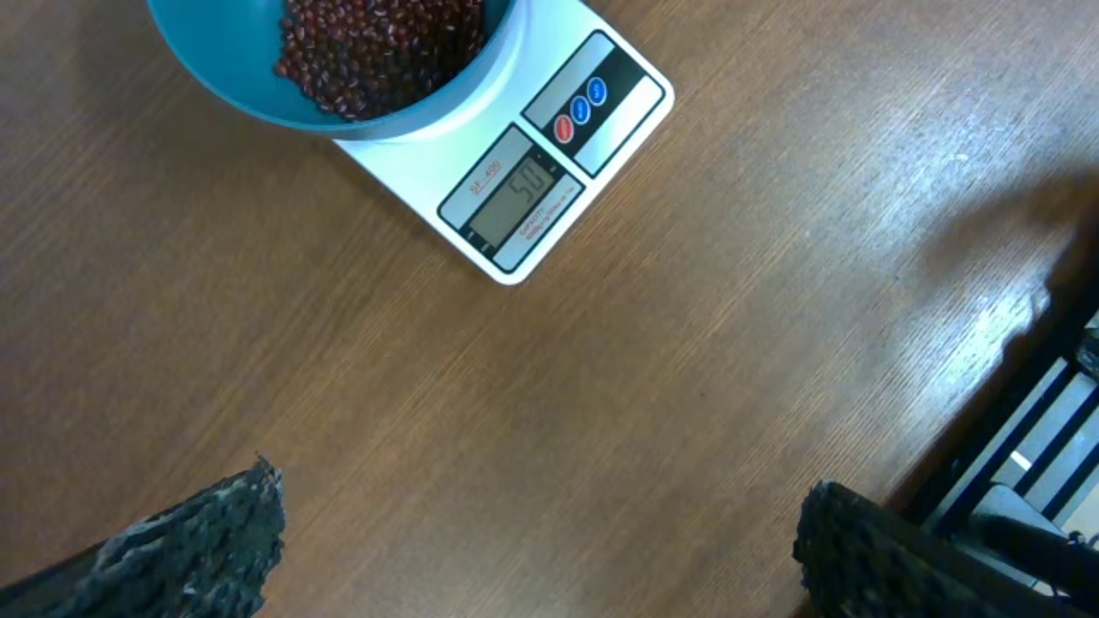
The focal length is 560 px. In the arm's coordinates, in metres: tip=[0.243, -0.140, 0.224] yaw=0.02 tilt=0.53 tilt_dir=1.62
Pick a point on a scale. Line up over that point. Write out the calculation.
Scale: at (502, 172)
Spot straight below the gripper: (556, 395)
Gap right in the image ≈ -0.031 m
Gap up in the image ≈ 0.127 m
Image right, in the arm's axes = (cos(yaw), sin(yaw)) = (cos(0.02), sin(0.02)) = (1.000, 0.020)
Image up, in the arm's axes = (-sin(yaw), cos(yaw)) = (-0.020, 1.000)
Move = gap right · image right + gap up · image up = -0.031 · (1.000, 0.020) + 0.127 · (-0.020, 1.000) = (-0.034, 0.126) m
Goal = tip + move = (0.243, -0.140) + (-0.034, 0.126) = (0.209, -0.014) m
Length of the move = √((-0.034)² + 0.126²) = 0.131 m
Already lined up (within 0.02 m)? 0.131 ≥ 0.02, so no
